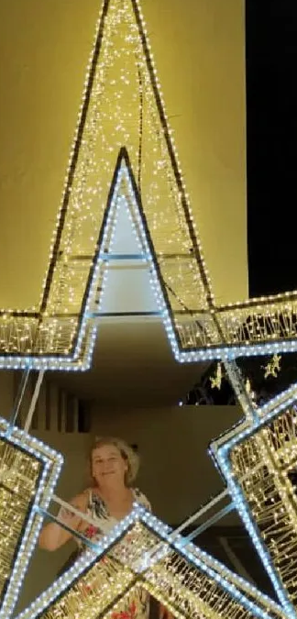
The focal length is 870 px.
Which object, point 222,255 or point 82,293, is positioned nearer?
point 82,293

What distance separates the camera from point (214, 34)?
13.2ft

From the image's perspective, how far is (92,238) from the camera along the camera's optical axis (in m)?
3.52

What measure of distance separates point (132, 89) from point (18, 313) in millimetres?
1133

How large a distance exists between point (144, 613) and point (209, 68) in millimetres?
2422

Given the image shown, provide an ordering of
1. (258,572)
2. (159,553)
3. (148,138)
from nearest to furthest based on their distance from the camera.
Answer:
1. (159,553)
2. (148,138)
3. (258,572)

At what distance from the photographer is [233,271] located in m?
3.99

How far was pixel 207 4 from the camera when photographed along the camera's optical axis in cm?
402

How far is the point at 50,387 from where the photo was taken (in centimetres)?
749

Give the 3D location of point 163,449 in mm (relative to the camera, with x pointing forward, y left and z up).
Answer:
(13253, -231, -2143)

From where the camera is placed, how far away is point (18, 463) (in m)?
3.05

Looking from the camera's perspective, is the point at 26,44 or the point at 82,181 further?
the point at 26,44

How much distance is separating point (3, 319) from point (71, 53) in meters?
1.61

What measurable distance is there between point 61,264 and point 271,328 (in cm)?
78

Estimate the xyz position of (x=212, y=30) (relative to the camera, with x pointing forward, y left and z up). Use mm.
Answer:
(4024, -292, 1275)

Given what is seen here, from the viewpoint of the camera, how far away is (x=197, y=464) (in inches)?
535

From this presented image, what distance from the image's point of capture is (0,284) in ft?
13.0

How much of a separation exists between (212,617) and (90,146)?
5.59 ft

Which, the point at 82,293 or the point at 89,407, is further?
the point at 89,407

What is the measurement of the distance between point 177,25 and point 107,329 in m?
1.43

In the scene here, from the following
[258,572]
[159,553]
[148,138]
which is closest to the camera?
[159,553]

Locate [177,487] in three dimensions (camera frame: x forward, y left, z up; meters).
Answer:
(13.31, -0.44, -2.73)

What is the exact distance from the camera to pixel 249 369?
1445cm
